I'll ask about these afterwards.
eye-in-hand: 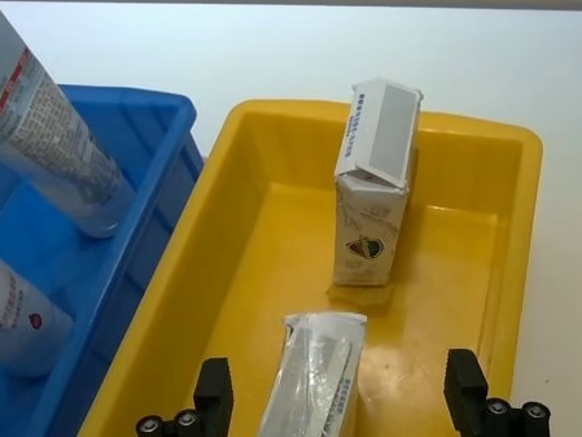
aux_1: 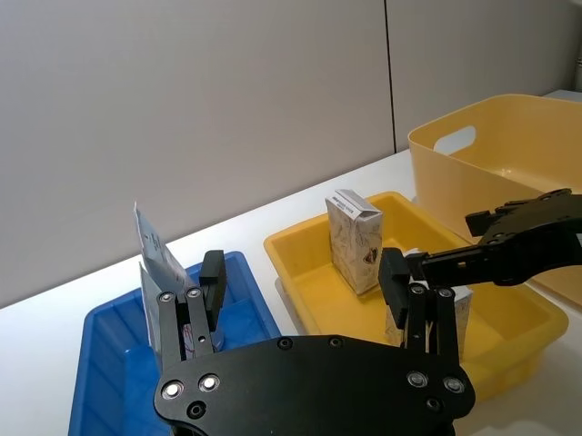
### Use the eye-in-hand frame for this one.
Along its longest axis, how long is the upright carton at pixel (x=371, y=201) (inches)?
4.6 inches

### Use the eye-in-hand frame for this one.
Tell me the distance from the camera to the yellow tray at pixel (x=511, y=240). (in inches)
9.6 inches

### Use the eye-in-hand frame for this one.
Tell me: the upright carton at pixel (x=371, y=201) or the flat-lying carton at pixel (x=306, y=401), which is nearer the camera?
the flat-lying carton

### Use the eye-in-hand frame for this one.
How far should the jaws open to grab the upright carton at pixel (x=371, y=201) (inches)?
1.3 inches

